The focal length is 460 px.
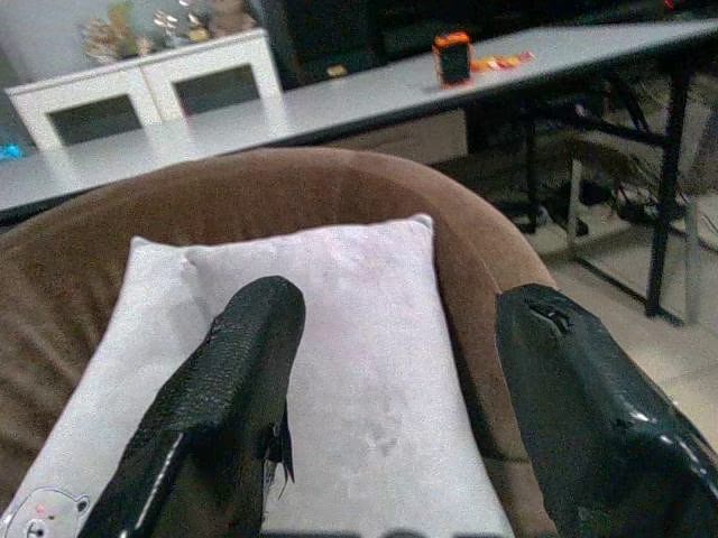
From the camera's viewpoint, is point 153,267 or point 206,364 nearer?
point 206,364

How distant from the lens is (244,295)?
0.089 m

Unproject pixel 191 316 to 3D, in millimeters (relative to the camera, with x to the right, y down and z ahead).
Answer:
(-197, 56, 521)

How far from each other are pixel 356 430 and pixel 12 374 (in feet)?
1.570

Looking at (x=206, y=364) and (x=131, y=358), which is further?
(x=131, y=358)

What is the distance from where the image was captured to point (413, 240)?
0.518m

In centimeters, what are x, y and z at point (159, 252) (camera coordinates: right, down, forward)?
(-27.0, -2.0, 60.5)

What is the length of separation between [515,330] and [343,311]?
34.9 centimetres

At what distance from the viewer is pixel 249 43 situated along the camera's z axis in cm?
132.0

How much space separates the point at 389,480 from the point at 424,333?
0.140m

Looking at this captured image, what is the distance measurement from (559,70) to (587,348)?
0.930 m

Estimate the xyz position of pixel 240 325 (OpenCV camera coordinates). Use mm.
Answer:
(-21, 10, 77)

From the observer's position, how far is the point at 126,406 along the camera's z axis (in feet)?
1.557

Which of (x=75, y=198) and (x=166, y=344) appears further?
(x=75, y=198)

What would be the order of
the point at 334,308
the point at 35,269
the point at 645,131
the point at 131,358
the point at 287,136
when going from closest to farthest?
the point at 334,308
the point at 131,358
the point at 35,269
the point at 287,136
the point at 645,131

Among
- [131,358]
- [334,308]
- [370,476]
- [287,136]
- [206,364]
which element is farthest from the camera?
[287,136]

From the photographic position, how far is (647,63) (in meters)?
0.936

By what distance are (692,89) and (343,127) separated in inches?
31.89

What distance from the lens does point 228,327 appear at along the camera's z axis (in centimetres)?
7.6

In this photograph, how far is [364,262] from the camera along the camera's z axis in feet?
1.543

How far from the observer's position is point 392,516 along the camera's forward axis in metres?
0.362

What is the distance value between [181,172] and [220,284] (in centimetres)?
30.3

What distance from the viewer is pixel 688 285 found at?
120.7 cm
